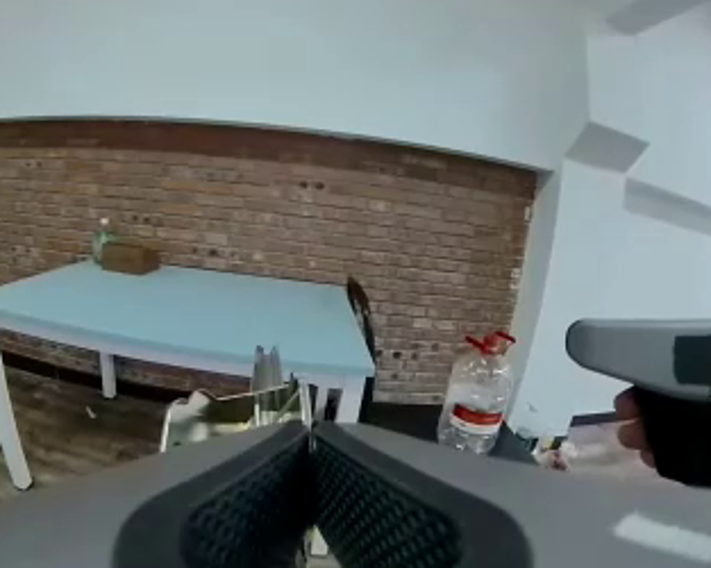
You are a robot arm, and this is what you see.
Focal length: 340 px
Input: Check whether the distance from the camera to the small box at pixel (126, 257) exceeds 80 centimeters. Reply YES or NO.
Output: YES
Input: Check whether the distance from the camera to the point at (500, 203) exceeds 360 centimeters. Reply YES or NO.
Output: NO
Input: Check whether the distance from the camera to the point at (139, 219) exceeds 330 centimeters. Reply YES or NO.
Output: NO
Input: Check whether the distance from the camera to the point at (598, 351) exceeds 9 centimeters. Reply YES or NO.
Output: YES
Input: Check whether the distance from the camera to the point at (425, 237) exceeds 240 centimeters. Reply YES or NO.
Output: NO
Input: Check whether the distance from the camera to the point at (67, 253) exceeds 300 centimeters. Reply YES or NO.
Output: NO
